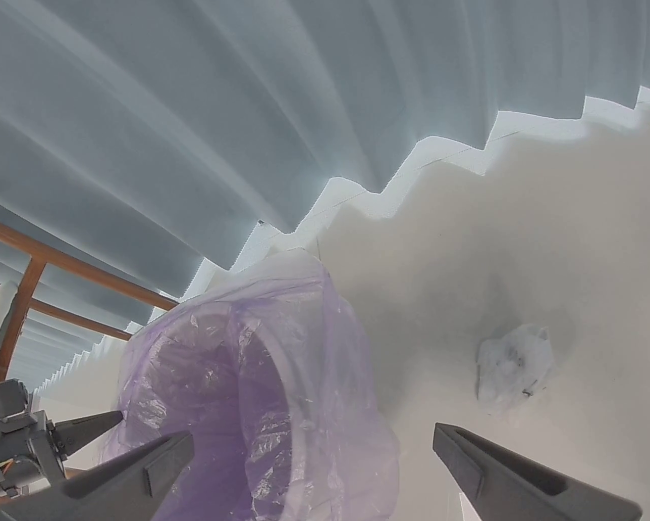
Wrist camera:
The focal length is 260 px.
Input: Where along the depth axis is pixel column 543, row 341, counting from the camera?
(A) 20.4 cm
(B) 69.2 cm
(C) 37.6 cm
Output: A
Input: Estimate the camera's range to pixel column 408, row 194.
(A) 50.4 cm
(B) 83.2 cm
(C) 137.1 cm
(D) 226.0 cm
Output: A
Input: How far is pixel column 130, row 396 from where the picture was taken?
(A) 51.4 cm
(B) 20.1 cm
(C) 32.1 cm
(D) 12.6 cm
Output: B
